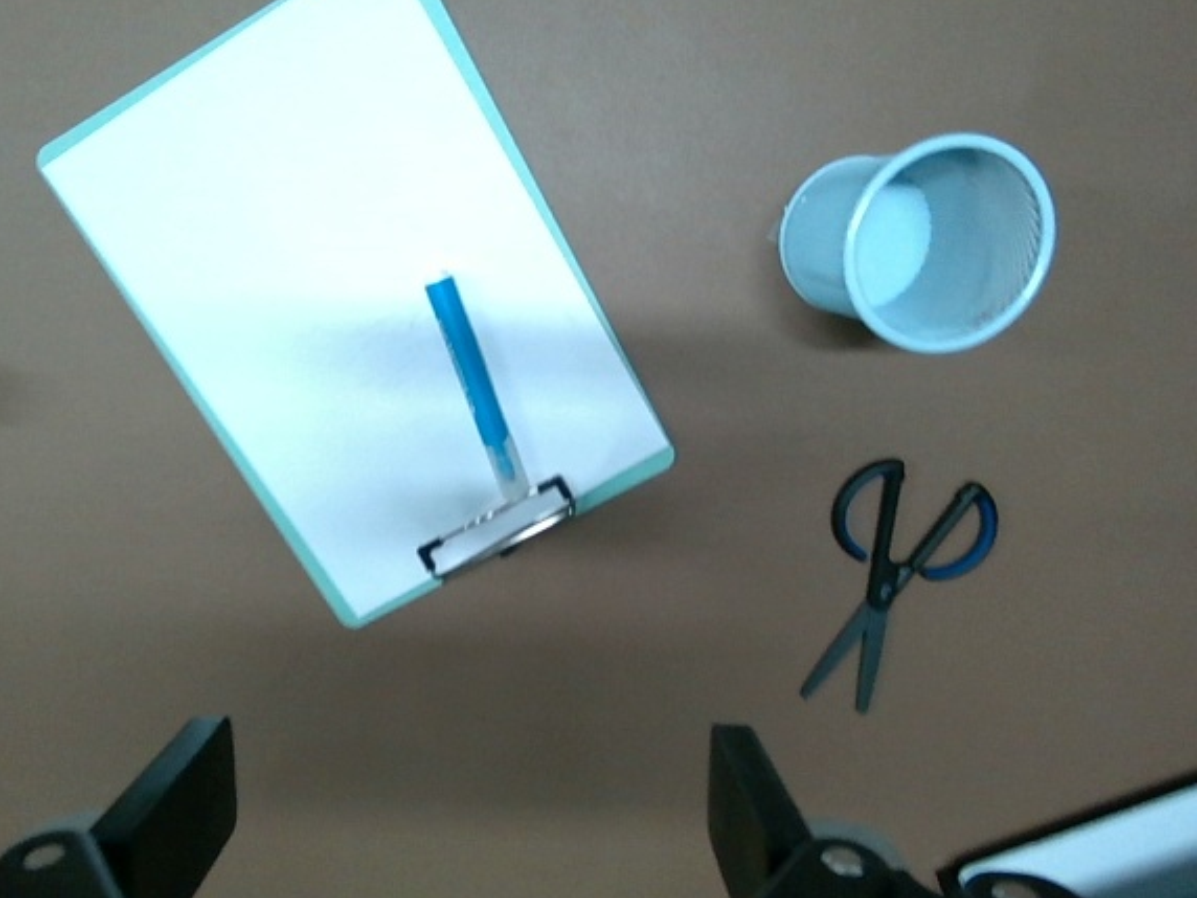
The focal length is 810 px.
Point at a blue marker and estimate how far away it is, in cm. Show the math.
Pixel: (459, 340)
Opposite edges: (439, 281), (519, 499)
Size in pixels = √((519 - 439)² + (499 - 281)²) = 232 px
True size ≈ 13.0 cm
Depth = focal length · true size / size in pixels = 810 · 13.0 / 232 = 45.4 cm
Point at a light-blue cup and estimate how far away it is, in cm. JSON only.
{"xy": [926, 241], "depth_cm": 42.6}
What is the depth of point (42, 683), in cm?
49.6
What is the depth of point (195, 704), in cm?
50.1
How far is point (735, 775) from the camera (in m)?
0.129
